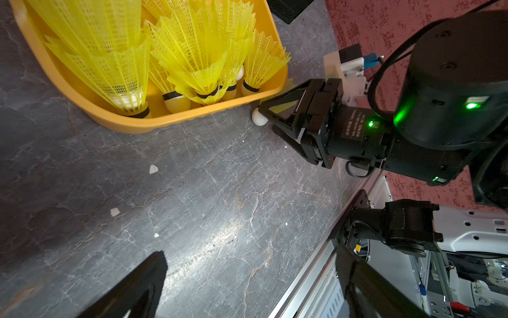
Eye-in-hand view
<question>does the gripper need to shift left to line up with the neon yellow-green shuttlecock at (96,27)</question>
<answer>yes</answer>
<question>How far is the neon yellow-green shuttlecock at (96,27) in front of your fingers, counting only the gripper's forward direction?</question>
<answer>Roughly 6.9 centimeters ahead of the tips.</answer>
